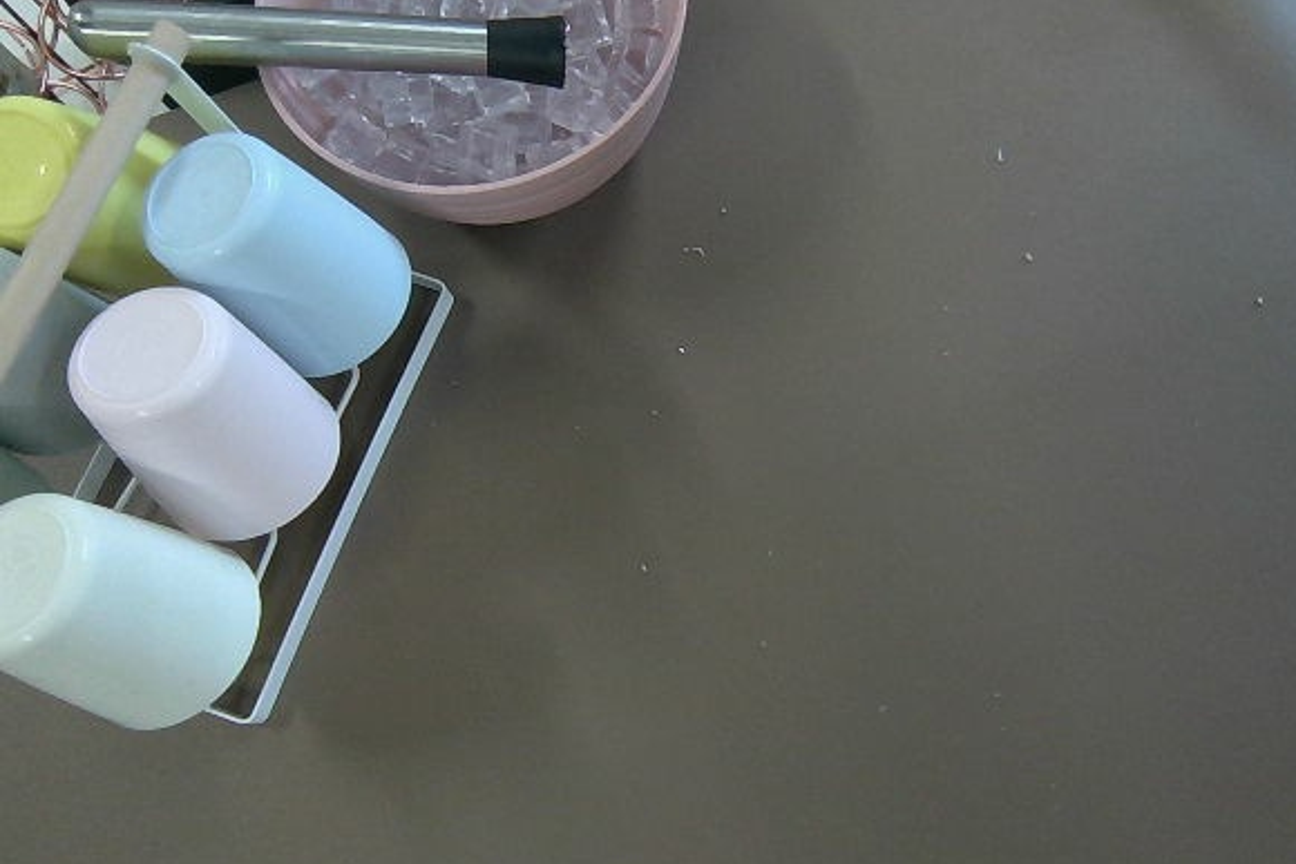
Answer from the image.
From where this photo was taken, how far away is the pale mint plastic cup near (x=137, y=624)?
13.9 inches

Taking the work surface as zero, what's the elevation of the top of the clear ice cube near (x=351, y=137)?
2.9 inches

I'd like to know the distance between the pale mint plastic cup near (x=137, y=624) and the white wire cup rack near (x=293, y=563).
5.7 inches

